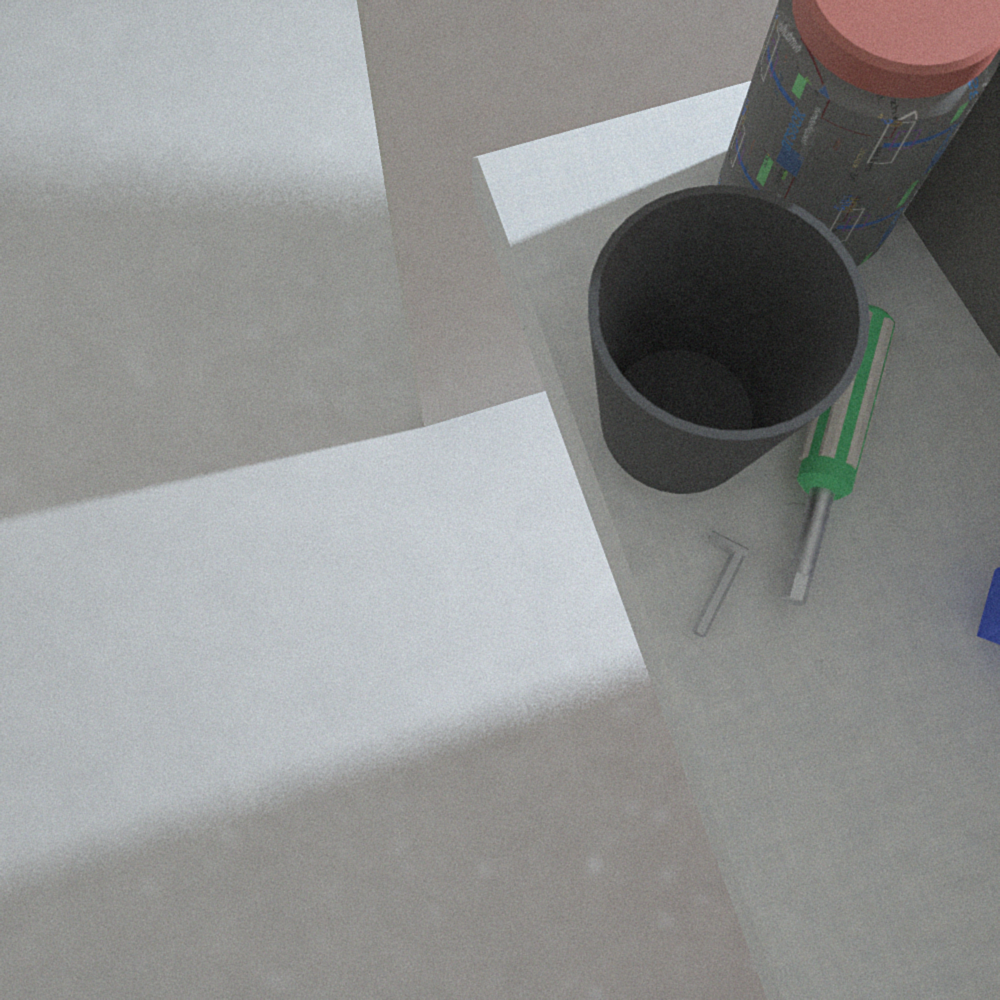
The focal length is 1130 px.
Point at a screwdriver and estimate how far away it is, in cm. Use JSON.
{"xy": [837, 454], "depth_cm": 41.4}
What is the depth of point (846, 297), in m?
0.359
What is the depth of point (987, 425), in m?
0.441
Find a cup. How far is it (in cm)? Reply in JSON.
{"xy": [719, 332], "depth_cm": 42.8}
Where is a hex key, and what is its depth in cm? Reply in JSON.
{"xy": [721, 582], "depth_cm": 41.6}
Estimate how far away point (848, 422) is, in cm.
41.8
